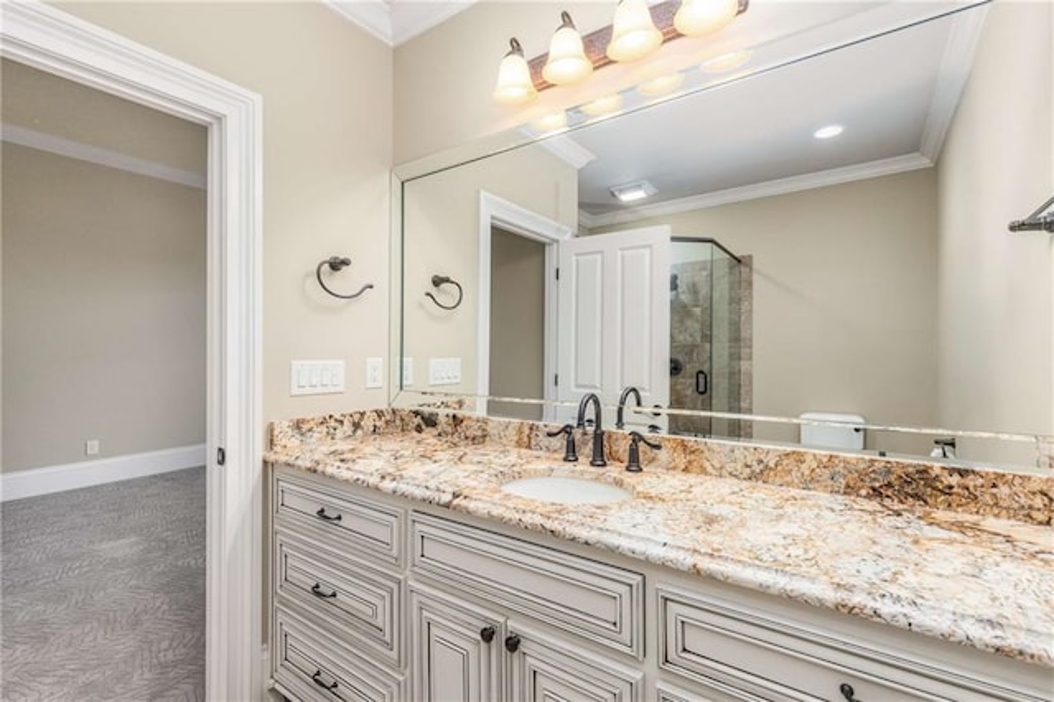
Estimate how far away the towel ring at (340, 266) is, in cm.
183.5
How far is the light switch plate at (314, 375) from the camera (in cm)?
180.6
